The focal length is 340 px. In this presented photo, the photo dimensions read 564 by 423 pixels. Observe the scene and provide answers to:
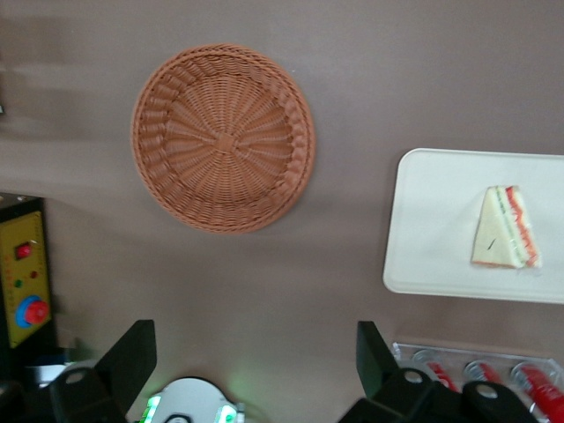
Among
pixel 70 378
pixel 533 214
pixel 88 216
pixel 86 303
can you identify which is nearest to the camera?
pixel 70 378

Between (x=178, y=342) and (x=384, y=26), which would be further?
(x=178, y=342)

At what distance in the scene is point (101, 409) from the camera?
8.4 cm

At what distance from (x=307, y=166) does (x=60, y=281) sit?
1.807ft

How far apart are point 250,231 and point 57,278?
0.428 metres

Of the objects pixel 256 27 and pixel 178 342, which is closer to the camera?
pixel 256 27

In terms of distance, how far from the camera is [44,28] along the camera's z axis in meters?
0.558

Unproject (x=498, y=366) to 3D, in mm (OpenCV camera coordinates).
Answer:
(420, 294, 666)

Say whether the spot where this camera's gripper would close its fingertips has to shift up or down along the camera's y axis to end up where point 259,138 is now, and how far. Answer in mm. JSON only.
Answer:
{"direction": "up", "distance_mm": 181}

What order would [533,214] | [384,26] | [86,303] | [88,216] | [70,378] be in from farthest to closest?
[86,303]
[88,216]
[533,214]
[384,26]
[70,378]

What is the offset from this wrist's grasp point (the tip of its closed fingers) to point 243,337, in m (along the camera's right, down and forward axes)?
(-0.071, 0.194, 0.531)

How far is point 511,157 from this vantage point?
1.857ft

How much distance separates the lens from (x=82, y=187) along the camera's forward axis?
62.8 centimetres

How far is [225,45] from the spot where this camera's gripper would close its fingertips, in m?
0.451

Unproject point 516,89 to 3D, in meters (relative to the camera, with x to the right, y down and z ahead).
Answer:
(0.369, -0.201, 0.539)

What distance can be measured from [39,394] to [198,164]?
51.1 cm

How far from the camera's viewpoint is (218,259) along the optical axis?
65.1cm

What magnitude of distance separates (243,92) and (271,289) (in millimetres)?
360

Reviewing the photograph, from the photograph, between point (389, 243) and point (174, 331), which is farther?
point (174, 331)

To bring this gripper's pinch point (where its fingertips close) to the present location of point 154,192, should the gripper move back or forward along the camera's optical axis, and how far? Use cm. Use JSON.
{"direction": "forward", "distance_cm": 40.1}

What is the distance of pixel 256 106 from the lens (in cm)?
55.4

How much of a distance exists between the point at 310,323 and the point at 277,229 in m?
0.206

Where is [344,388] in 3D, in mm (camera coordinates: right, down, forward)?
(125, 361, 714)

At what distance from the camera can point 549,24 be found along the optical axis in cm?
51.4

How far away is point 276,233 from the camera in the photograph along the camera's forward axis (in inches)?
24.76

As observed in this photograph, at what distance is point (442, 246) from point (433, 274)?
0.187ft

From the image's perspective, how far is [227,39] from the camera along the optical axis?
54.5cm
